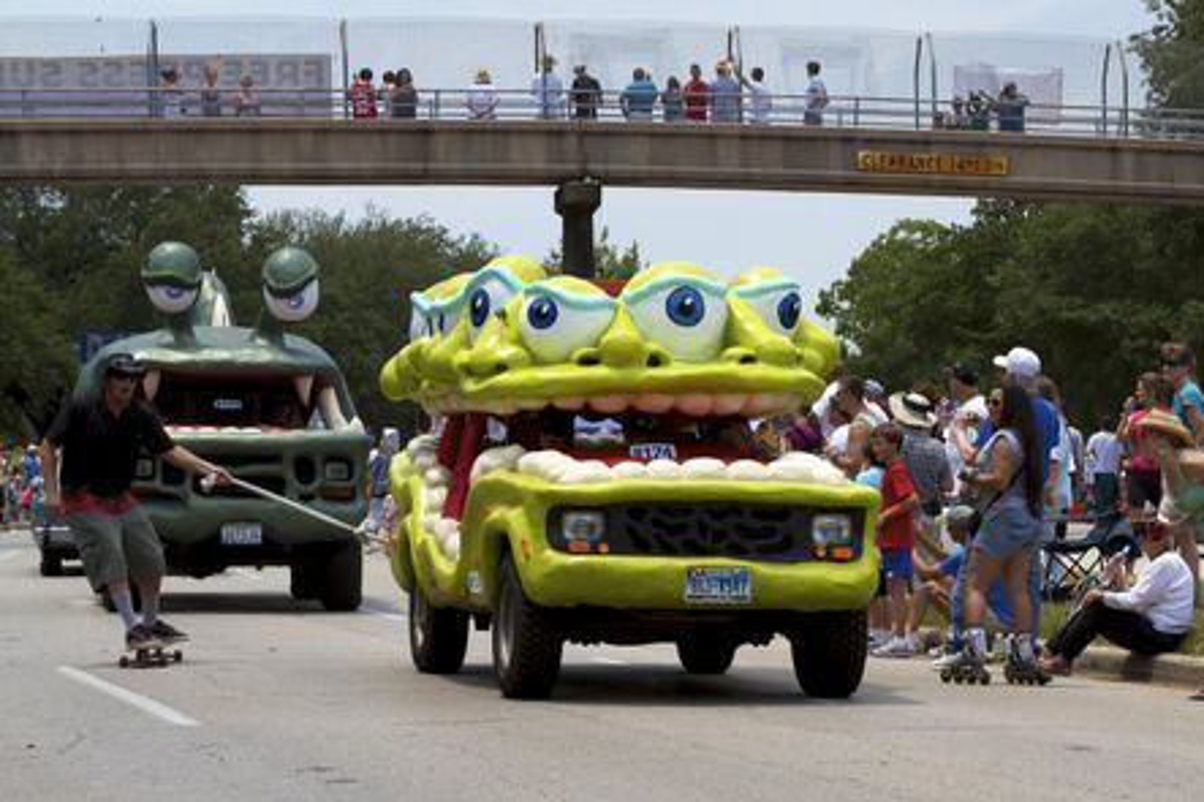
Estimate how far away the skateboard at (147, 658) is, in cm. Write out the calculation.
Opposite edges: (118, 659), (183, 656)
Real span ~ 40.4 cm
Apparent span = sqrt((183 - 118)**2 + (659 - 656)**2) = 65 px
Focal length ~ 2980 px
Distance = focal length * real span / apparent span = 2980 * 40.4 / 65 = 1852.2 cm
